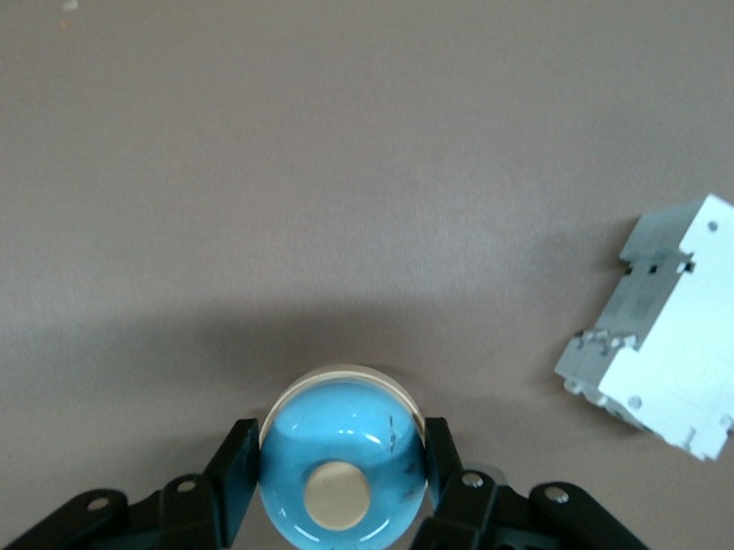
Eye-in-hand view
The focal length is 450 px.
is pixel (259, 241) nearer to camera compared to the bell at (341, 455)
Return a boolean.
false
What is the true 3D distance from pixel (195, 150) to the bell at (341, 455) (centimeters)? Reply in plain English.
Measured in 3D, the distance from pixel (195, 150) to the bell at (341, 455) is 12.7 cm.
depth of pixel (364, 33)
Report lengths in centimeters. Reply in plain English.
From the viewpoint of this photo, pixel (364, 33) is 17.7 cm away.
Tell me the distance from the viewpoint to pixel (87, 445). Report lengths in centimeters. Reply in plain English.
Pixel (87, 445) is at a depth of 17.1 cm.
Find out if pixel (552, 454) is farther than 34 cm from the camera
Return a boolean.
false
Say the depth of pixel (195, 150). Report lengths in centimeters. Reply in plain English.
From the lens, pixel (195, 150) is about 17.5 cm away.
